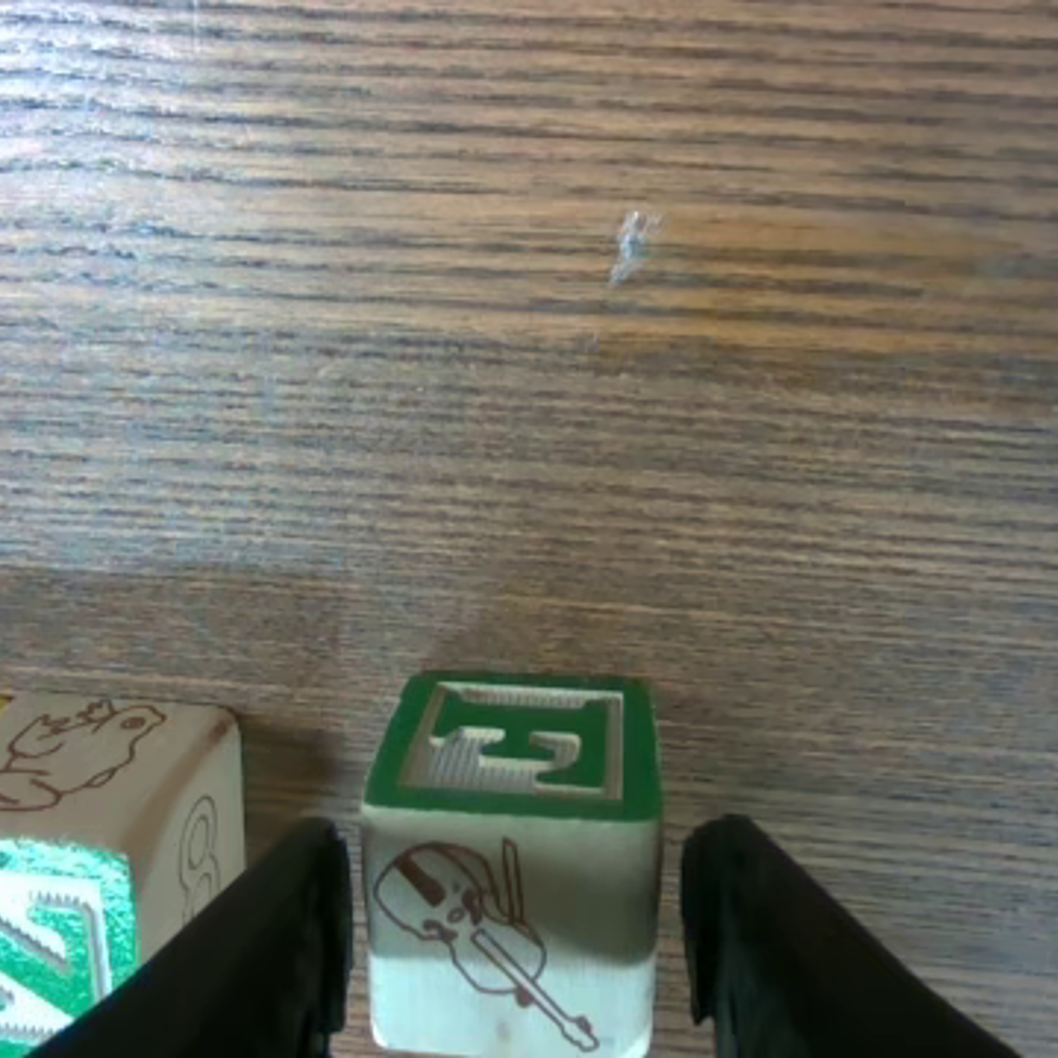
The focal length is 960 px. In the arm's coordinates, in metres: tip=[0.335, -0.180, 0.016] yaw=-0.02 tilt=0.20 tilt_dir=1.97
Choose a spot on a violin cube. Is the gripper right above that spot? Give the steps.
Violin cube: pixel (512, 789)
Spot straight below the gripper: (524, 868)
Offset right in the image ≈ 0.000 m
Offset up in the image ≈ 0.010 m
Image right, in the arm's axes = (cos(yaw), sin(yaw)) = (cos(-0.02), sin(-0.02)) = (1.000, -0.020)
Image up, in the arm's axes = (-sin(yaw), cos(yaw)) = (0.020, 1.000)
Move = offset right × image right + offset up × image up = 0.000 × (1.000, -0.020) + 0.010 × (0.020, 1.000) = (0.000, 0.010) m
New position = tip + move = (0.335, -0.180) + (0.000, 0.010) = (0.335, -0.170) m
Distance to move = √(0.000² + 0.010²) = 0.010 m
Lined up (within 0.02 m)? 0.010 < 0.02, so yes
